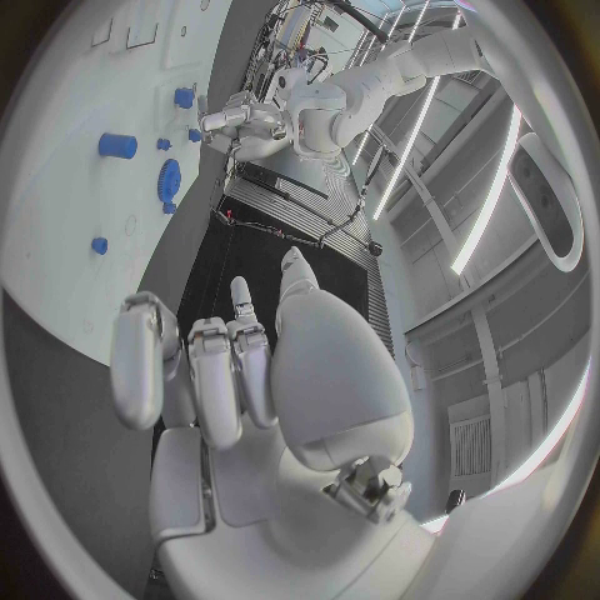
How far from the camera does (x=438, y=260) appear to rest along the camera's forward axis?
2.08 meters

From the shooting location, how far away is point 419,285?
2282 millimetres

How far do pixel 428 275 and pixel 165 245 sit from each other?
3.08m

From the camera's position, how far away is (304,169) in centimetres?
66.5

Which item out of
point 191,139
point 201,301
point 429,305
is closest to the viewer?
point 191,139

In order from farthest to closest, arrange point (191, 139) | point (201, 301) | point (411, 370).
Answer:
point (411, 370) → point (201, 301) → point (191, 139)

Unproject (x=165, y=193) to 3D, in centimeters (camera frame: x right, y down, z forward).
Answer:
(-20.8, -13.9, 20.5)

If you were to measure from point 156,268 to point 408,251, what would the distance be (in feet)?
10.79

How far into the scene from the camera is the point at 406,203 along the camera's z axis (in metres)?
2.60

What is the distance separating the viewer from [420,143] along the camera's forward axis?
7.472 ft

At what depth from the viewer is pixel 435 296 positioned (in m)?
2.03

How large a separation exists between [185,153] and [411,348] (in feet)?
7.53

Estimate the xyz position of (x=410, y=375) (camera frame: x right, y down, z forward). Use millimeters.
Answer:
(1302, 677, 1556)

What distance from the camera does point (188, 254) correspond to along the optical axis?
0.48 meters

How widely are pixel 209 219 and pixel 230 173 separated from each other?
0.881 ft

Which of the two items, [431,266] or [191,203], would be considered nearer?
[191,203]

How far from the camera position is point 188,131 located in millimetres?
211

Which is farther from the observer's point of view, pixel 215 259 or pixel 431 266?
pixel 431 266

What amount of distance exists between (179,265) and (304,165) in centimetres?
62.0

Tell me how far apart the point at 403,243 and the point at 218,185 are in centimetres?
306.6

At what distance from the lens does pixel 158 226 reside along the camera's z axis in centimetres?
23.1

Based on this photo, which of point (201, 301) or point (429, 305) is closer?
point (201, 301)

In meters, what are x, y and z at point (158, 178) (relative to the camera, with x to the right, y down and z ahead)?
(-0.209, -0.150, 0.182)
